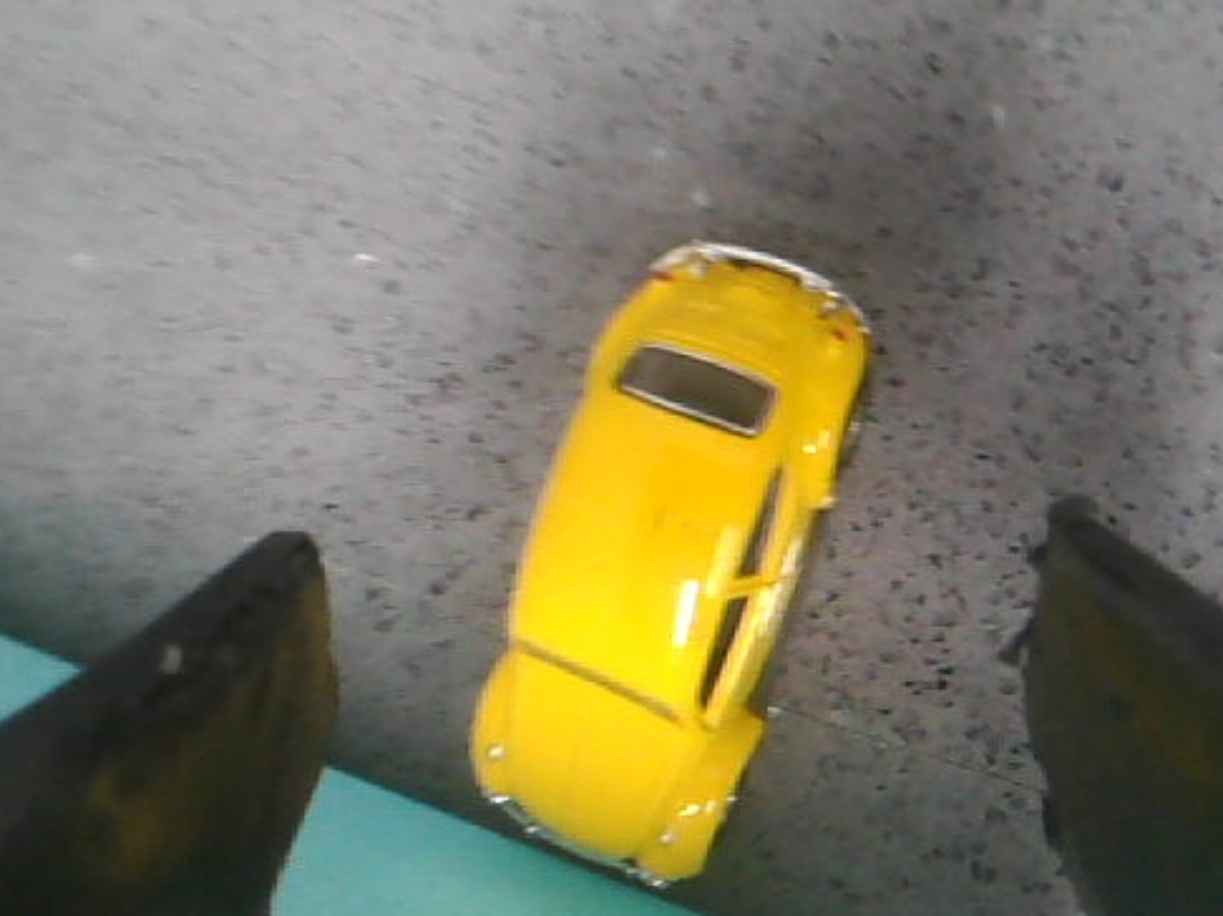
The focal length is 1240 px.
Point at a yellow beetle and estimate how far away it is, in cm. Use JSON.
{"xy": [693, 474], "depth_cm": 18.2}
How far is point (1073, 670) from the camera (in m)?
0.092
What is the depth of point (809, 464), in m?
0.190
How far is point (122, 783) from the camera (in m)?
0.066
